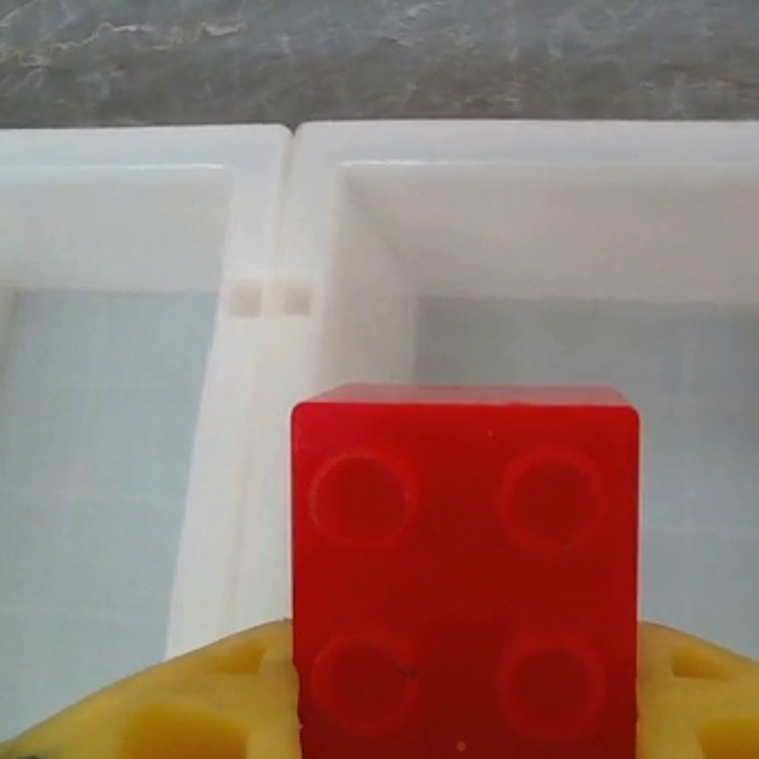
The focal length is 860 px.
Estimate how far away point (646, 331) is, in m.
0.218
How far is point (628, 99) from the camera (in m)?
0.239
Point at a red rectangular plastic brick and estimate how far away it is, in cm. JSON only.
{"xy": [464, 517], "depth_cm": 6.8}
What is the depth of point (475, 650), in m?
0.068
